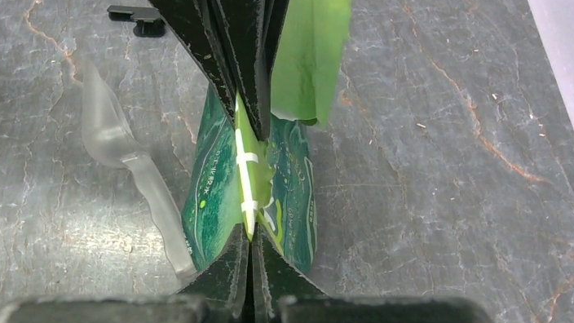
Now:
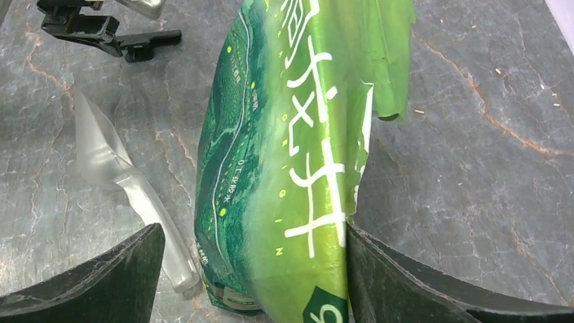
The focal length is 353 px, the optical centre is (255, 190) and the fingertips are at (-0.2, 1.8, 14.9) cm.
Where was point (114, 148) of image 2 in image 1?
[122, 124]
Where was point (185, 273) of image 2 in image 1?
[187, 260]
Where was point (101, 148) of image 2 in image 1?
[110, 123]
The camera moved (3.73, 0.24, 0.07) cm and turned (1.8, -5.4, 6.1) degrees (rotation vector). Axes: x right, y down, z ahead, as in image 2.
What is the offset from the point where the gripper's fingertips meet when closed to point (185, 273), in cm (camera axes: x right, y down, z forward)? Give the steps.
In image 1: (187, 260)
Lens distortion: small
Without the rotation = (187, 260) rotated by (-1.8, 5.4, -6.1) degrees = (229, 276)
Shift in x = 229 - 185 = 44 px
Pixels from centre = 229 - 255 = -26 px
Depth = (focal length * move right - pixels from centre * move ahead) / shift = (353 * 3.73 - (-26) * 0.07) / 44 = (1316.69 - (-1.82)) / 44 = 1318.51 / 44 = 30.0 cm
Right of the camera = (x - centre x) * depth / focal length = (185 - 255) * 30.0 / 353 = -5.9 cm
Down from the camera = (y - centre y) * depth / focal length = (273 - 190) * 30.0 / 353 = 7.1 cm
From the fingertips = (right, down, depth) - fingertips = (-5.9, 7.1, 30.0) - (-0.2, 1.8, 14.9) = (-5.7, 5.3, 15.1) cm
Would closing now pinch that exact spot? no
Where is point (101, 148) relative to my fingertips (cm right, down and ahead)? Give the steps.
In image 1: (110, 123)
Lens distortion: small
Without the rotation = (110, 123) rotated by (-1.8, 5.4, -6.1) degrees = (143, 150)
Shift in x = 143 - 101 = 42 px
Pixels from centre = 143 - 255 = -112 px
Depth = (focal length * move right - pixels from centre * move ahead) / shift = (353 * 3.73 - (-112) * 0.07) / 42 = (1316.69 - (-7.84)) / 42 = 1324.53 / 42 = 31.5 cm
Right of the camera = (x - centre x) * depth / focal length = (101 - 255) * 31.5 / 353 = -13.7 cm
Down from the camera = (y - centre y) * depth / focal length = (148 - 190) * 31.5 / 353 = -3.7 cm
From the fingertips = (right, down, depth) - fingertips = (-13.7, -3.7, 31.5) - (-0.2, 1.8, 14.9) = (-13.5, -5.5, 16.6) cm
Would closing now pinch that exact spot? no
